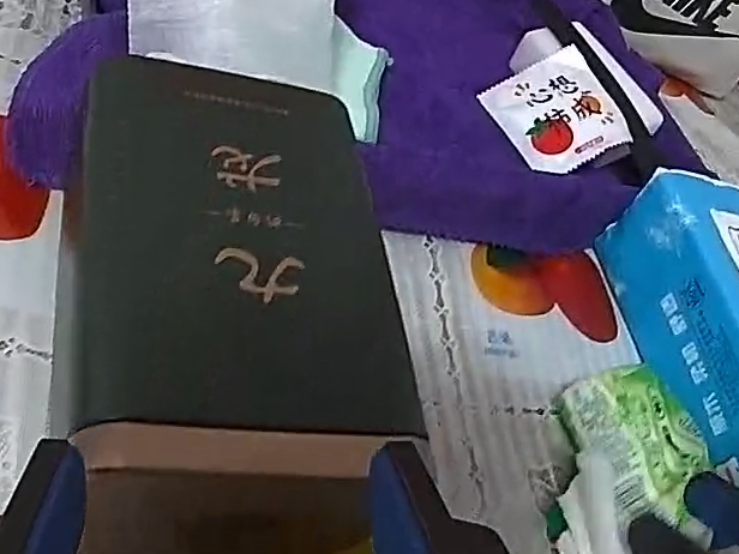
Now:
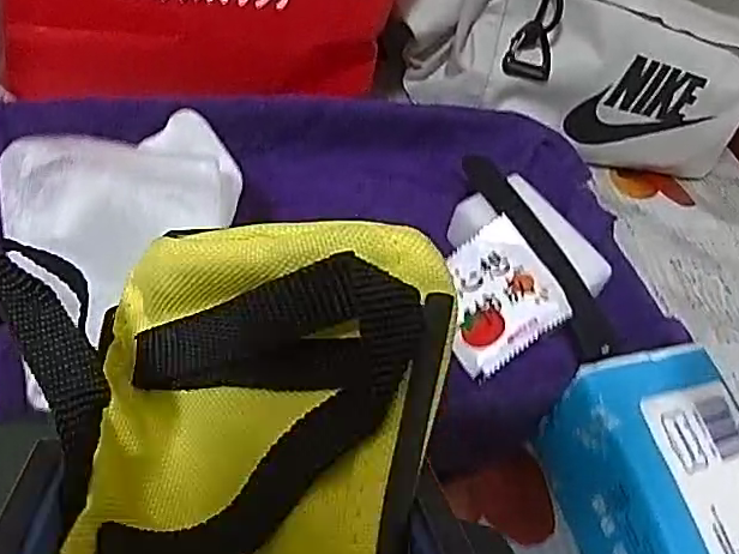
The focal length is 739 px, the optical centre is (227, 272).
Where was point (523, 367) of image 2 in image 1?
[590, 176]
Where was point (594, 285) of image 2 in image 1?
[650, 125]
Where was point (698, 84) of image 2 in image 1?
[734, 0]
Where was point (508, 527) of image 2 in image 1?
[576, 316]
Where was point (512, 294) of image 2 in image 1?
[580, 112]
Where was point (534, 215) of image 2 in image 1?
[597, 55]
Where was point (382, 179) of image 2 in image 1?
[448, 7]
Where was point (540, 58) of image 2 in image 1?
out of view
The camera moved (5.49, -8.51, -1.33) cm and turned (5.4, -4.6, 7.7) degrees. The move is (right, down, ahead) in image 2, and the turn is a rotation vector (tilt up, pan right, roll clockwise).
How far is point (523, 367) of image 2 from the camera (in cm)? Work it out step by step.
In image 1: (590, 176)
Lens distortion: too large to triangulate
Estimated depth ~ 33.6 cm
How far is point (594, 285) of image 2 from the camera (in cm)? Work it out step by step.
In image 1: (650, 125)
Lens distortion: too large to triangulate
Estimated depth ~ 34.7 cm
